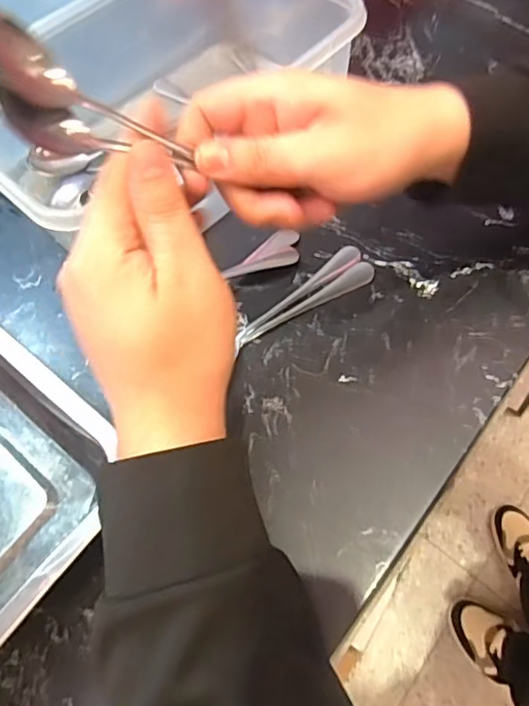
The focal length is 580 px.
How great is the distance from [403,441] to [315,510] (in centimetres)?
6.9

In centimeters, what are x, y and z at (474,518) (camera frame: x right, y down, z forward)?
(49.3, 37.1, 139.7)

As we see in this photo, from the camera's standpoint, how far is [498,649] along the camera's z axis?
47.07 inches

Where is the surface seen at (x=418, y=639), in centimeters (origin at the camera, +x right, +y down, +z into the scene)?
(32.2, 57.3, 127.1)

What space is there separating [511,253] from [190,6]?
15.30 inches

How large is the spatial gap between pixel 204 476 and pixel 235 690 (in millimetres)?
81

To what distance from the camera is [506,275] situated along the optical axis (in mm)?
410

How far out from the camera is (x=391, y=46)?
543 millimetres

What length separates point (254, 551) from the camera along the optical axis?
0.915 feet

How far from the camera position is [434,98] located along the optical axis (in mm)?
284

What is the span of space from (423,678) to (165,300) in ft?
4.197

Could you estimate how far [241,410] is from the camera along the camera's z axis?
38.9 centimetres

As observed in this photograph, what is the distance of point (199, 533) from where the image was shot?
10.34 inches

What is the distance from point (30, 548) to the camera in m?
0.363

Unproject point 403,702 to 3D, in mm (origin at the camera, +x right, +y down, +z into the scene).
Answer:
(283, 682, 1258)

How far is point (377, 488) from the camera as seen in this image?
1.174ft

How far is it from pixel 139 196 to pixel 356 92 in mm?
120

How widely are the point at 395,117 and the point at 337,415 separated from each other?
0.626 feet
